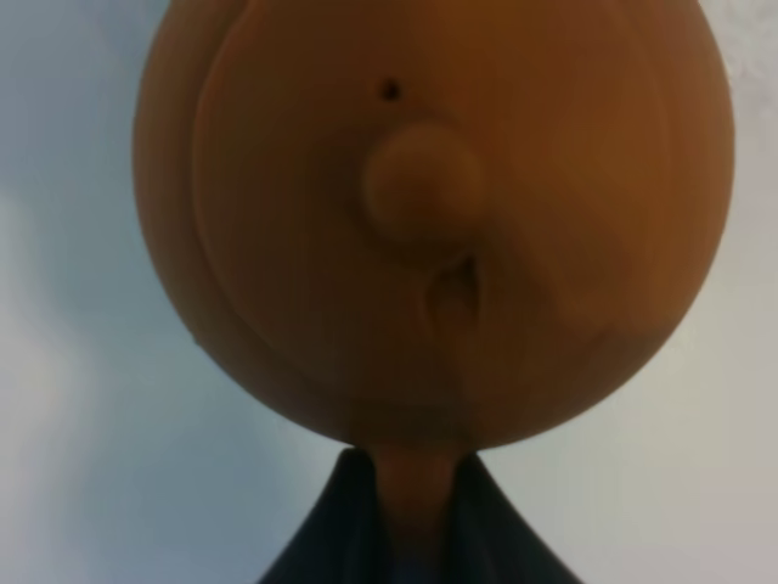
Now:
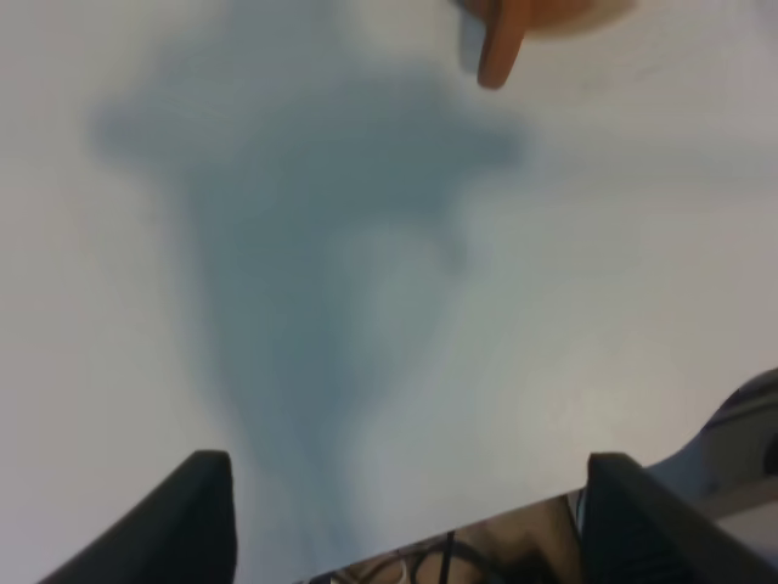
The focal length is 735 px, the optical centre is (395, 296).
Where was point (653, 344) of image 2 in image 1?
out of view
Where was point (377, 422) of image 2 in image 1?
out of view
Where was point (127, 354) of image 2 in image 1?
out of view
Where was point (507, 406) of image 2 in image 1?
out of view
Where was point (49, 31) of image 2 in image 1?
out of view
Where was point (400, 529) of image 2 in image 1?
out of view
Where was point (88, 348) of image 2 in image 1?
out of view
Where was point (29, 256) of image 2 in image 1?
out of view
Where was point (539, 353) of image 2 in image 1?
out of view
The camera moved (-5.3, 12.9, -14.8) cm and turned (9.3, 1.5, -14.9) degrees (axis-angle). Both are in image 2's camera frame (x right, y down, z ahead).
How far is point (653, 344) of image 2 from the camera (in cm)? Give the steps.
In image 1: out of view, so can't triangulate
Estimated depth ≈ 34.6 cm
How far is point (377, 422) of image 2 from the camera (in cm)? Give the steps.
In image 1: out of view, so can't triangulate
Estimated depth ≈ 35.7 cm
